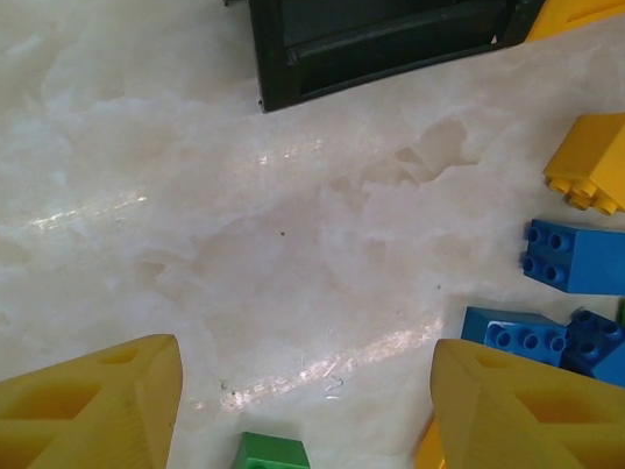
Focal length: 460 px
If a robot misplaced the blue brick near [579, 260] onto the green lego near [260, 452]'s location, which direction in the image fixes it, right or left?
Right

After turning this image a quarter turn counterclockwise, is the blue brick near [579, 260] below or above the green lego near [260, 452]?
Above

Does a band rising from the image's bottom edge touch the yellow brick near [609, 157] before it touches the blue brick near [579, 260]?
No

